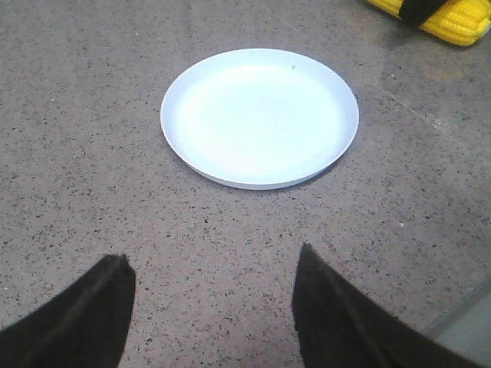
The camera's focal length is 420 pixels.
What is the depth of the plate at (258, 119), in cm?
38.8
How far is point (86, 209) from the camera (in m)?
0.36
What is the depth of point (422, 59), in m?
0.47
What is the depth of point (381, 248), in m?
0.33
